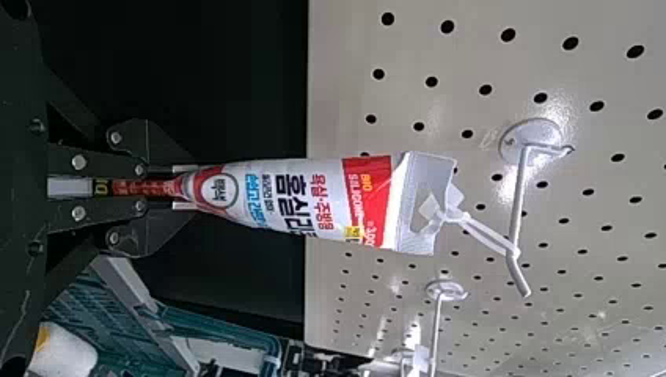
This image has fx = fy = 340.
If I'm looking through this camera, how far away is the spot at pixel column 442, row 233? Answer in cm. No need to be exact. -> 27
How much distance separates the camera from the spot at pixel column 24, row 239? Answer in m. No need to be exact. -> 0.07
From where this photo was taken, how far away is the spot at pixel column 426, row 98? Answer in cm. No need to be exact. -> 19
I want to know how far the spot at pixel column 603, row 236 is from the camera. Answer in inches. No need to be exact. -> 9
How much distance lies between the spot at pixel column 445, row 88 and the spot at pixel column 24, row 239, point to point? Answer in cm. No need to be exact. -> 18
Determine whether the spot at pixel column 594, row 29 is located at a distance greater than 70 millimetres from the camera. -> yes
